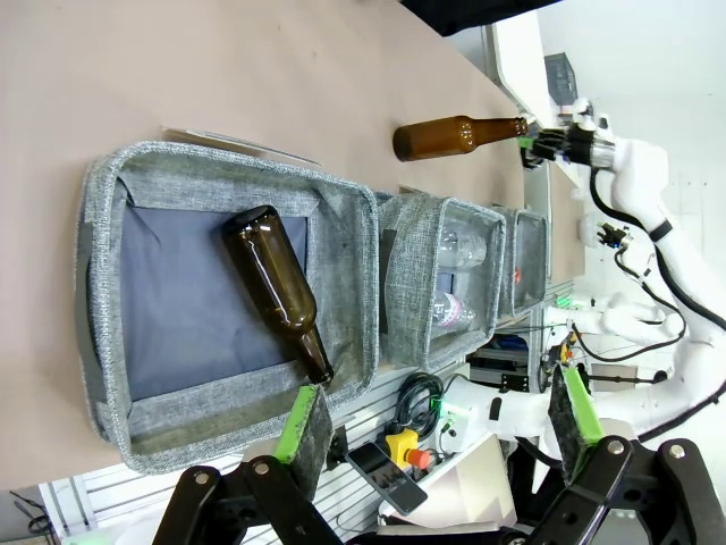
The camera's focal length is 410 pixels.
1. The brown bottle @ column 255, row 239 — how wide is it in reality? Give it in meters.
Just about 0.05 meters.
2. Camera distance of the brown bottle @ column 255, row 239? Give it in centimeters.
Close to 35 centimeters.
